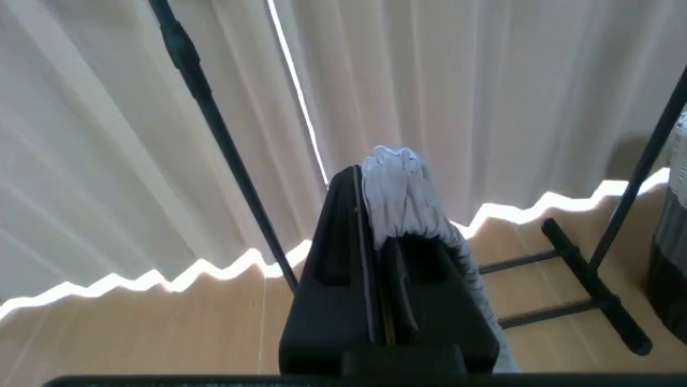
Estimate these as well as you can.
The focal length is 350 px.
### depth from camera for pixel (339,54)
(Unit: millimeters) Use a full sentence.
Along the camera's viewing axis, pixel (339,54) is 768 millimetres out.

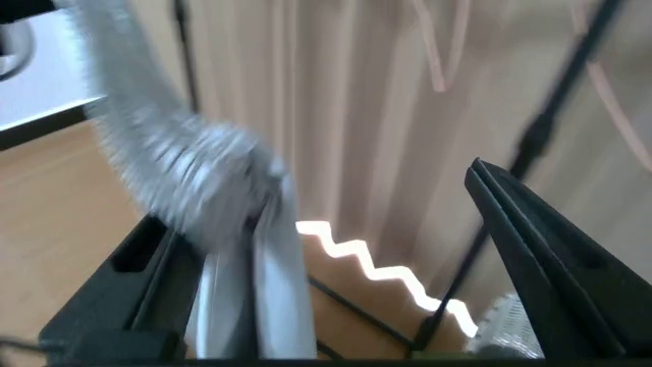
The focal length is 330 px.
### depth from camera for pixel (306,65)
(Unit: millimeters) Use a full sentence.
Along the camera's viewing axis, pixel (306,65) is 839 millimetres out.

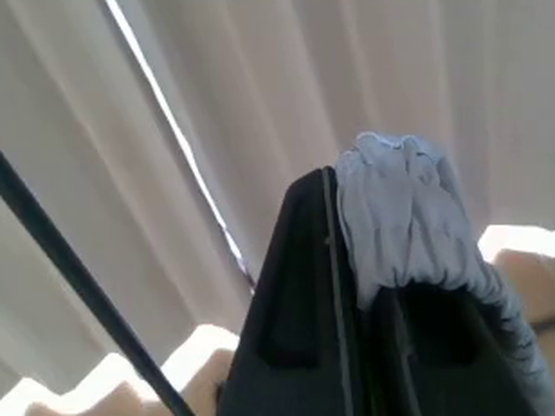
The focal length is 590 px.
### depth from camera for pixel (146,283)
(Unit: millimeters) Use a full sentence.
Along the camera's viewing axis, pixel (146,283) is 1049 millimetres out.

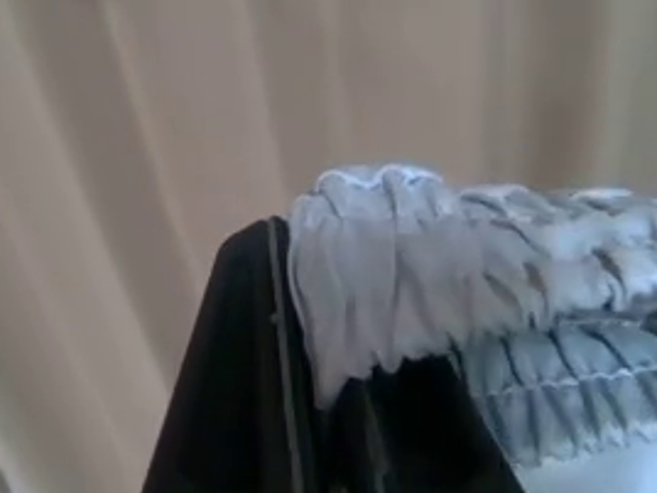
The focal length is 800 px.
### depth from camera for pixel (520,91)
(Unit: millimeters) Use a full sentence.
Along the camera's viewing axis, pixel (520,91) is 883 millimetres out.

